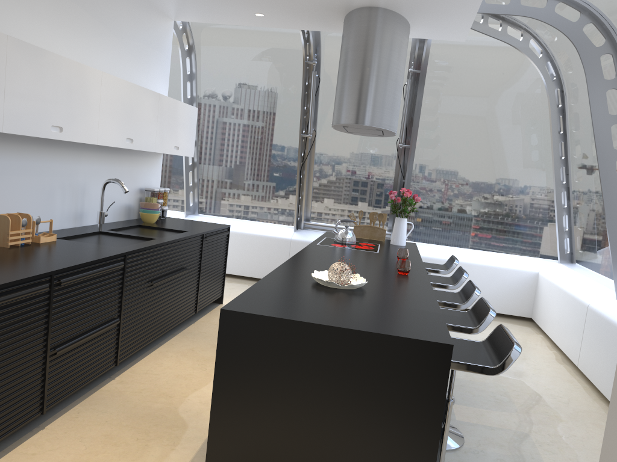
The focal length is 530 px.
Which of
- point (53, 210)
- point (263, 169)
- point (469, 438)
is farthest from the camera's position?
point (263, 169)

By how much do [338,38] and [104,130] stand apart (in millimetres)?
3341

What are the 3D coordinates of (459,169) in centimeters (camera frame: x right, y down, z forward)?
(189, -77, 669)

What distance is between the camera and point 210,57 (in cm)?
674

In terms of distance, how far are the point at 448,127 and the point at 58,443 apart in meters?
5.39

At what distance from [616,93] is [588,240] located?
6.45 feet

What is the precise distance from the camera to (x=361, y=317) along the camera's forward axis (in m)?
2.47

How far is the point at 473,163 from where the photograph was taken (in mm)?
6635

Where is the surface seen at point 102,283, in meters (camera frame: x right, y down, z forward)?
(-1.24, 0.32, 3.20)

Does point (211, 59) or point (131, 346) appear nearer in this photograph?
point (131, 346)

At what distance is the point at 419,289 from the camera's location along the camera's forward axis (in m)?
3.32

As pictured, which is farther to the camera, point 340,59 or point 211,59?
point 211,59

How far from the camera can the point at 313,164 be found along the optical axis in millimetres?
6997

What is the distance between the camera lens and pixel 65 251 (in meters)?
3.24

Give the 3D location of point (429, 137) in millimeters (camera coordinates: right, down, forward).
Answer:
(1496, -1160, 6617)

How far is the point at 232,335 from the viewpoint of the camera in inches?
92.7

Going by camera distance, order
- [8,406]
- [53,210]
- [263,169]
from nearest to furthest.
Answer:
[8,406], [53,210], [263,169]

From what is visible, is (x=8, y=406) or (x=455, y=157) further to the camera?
(x=455, y=157)

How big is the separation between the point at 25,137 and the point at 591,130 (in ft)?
16.9

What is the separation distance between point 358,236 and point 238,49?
2.82 meters

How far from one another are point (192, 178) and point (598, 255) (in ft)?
16.7

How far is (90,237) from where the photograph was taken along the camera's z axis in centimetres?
393

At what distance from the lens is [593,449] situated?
130 inches
